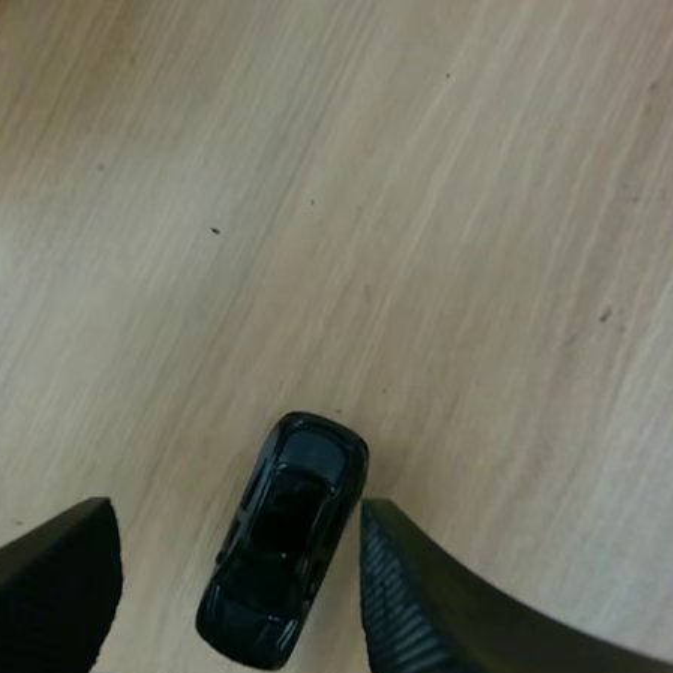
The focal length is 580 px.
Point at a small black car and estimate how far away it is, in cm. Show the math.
Location: (279, 549)
Edge pixels: (233, 659), (332, 422)
Size in the image = √((332 − 233)² + (659 − 422)²) = 257 px
True size ≈ 6.6 cm
Depth = focal length × true size ÷ size in the image = 580 × 6.6 ÷ 257 = 14.9 cm
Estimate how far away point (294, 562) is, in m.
0.15
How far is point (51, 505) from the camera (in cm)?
17.3
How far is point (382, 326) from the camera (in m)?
0.16
